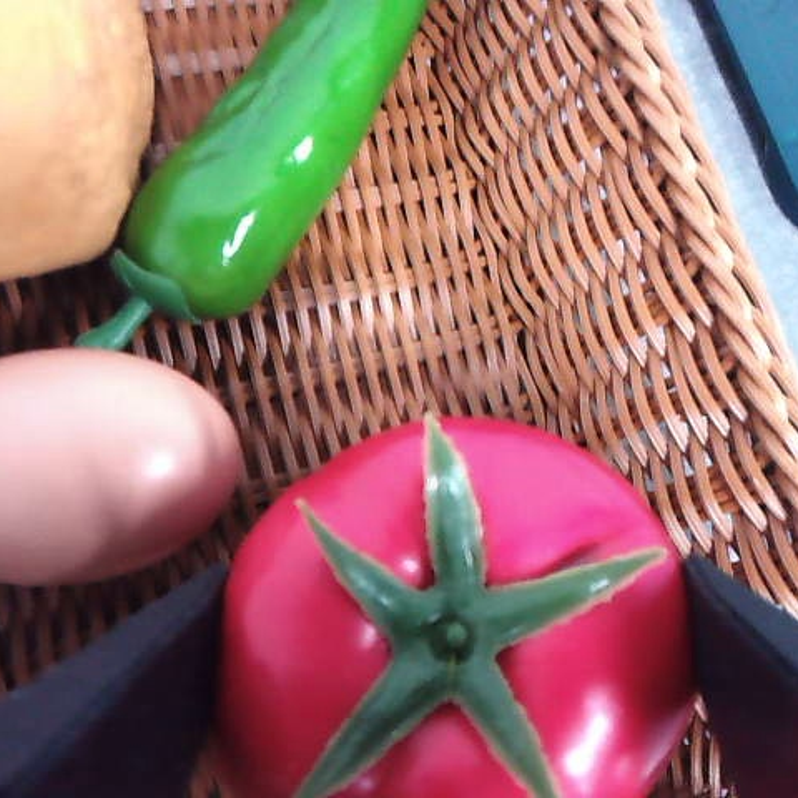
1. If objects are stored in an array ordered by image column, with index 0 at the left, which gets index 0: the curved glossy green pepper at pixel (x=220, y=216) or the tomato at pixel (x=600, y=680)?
the curved glossy green pepper
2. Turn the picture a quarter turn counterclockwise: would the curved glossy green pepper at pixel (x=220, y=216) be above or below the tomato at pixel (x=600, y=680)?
below
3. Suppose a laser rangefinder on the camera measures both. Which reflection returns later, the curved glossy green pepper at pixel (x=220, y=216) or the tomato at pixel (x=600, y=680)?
the curved glossy green pepper
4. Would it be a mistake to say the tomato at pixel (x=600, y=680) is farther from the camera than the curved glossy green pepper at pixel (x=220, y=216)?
yes
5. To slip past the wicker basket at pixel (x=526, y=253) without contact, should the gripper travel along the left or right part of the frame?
left
